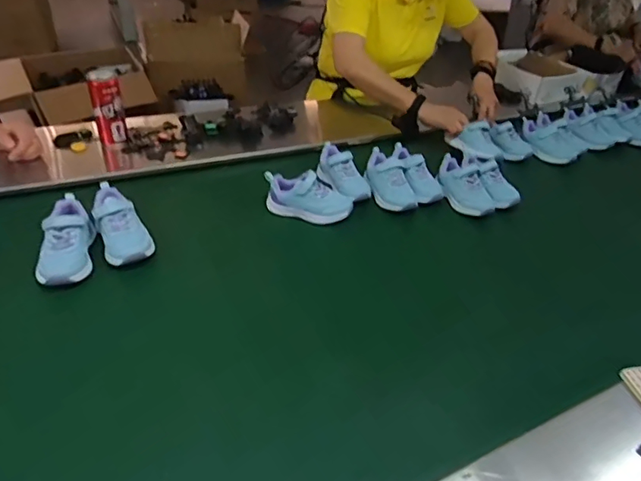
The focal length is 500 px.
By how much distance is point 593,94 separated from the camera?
1.487 m

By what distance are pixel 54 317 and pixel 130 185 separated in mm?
320

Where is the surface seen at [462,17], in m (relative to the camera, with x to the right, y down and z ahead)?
(0.402, -0.632, 1.359)

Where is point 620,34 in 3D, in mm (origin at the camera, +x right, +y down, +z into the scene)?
(1287, -886, 2005)

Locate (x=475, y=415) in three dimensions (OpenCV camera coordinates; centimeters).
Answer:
(22.7, 25.4, 72.2)

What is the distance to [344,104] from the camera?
1.462 meters

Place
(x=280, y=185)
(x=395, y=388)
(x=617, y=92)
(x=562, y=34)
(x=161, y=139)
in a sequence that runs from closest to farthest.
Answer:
(x=395, y=388) < (x=280, y=185) < (x=161, y=139) < (x=617, y=92) < (x=562, y=34)

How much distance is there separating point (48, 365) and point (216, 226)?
1.128 ft

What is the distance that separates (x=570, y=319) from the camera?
1924mm

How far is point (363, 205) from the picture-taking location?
102.8 centimetres

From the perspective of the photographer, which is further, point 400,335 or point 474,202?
point 474,202

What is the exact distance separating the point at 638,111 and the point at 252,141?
1159 mm

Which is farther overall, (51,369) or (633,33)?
(633,33)

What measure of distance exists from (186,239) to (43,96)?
5.335 feet

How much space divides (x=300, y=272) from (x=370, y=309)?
0.135 metres

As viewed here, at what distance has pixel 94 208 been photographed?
0.857m

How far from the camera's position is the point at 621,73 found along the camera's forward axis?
1.642 metres

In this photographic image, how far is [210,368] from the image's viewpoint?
0.746m

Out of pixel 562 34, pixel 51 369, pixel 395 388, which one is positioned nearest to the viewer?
pixel 51 369

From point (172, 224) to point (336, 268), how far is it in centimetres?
30.6

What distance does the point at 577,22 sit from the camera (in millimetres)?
1914

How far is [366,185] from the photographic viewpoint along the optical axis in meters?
1.036

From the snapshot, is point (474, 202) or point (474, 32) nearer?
point (474, 202)
